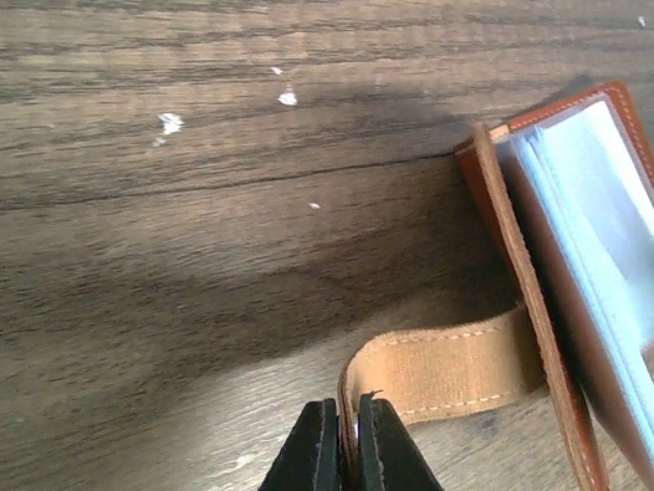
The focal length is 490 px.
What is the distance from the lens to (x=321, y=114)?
14.0 centimetres

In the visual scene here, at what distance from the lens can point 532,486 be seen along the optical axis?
16.9 centimetres

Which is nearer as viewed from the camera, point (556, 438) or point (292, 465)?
point (292, 465)

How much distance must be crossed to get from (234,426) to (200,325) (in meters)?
0.027

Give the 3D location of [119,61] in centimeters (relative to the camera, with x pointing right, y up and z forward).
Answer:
(-4.8, 4.3, 11.6)

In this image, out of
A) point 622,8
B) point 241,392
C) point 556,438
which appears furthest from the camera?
point 622,8

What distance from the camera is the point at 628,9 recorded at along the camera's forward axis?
219mm

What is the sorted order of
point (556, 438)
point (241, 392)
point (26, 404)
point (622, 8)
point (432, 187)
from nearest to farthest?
point (26, 404) < point (241, 392) < point (432, 187) < point (556, 438) < point (622, 8)

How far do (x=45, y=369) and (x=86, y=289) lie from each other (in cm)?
1.9

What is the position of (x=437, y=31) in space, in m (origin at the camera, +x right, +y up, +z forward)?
(0.037, 0.072, 0.163)

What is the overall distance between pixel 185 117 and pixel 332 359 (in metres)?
0.075

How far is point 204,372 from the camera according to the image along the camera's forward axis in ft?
0.392

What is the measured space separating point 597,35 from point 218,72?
0.564ft

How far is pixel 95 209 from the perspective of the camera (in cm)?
11.1

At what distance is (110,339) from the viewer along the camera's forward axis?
11.0 centimetres

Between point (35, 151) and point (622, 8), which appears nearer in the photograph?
point (35, 151)

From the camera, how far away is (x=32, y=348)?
103 millimetres

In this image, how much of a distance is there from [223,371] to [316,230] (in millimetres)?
45

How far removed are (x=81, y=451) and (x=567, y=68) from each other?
0.210m

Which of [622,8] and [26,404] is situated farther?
[622,8]

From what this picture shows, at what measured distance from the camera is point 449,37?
16.5 centimetres

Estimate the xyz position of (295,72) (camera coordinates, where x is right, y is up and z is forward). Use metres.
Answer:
(-0.009, 0.048, 0.137)

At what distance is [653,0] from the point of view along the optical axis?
229 mm
